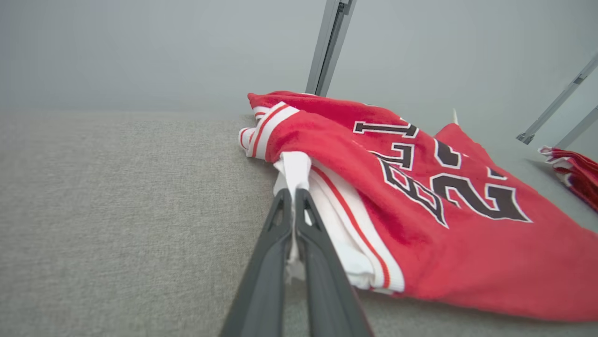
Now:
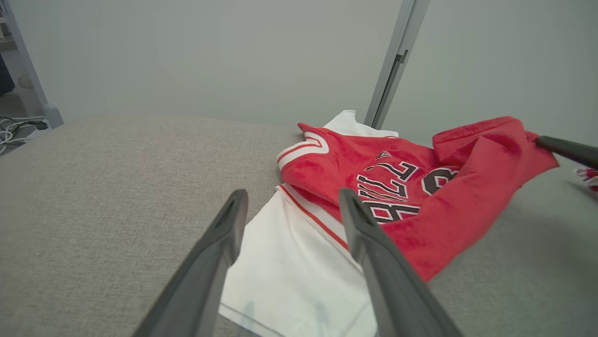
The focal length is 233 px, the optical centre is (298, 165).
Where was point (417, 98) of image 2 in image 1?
[364, 60]
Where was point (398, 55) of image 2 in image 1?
[341, 3]
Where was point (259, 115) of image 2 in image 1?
[163, 90]
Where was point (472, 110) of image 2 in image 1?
[420, 73]
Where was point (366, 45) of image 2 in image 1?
out of view
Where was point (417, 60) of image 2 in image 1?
[364, 12]
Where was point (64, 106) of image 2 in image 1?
out of view
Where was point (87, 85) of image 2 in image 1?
out of view
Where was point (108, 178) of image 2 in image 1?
out of view
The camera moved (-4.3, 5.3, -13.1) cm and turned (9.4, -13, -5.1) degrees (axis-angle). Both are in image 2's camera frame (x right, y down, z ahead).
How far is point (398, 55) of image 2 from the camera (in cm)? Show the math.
In image 1: (341, 3)
Lens distortion: small
With the camera's turn undone = (341, 3) rotated by (-9.4, 13, 5.1) degrees = (405, 52)
Shift in x = 405 - 398 = 7 px, too small to triangulate
Depth by eye ≈ 63.6 cm
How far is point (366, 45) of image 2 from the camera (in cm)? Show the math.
In image 1: out of view, so can't triangulate
Depth by eye ≈ 60.8 cm
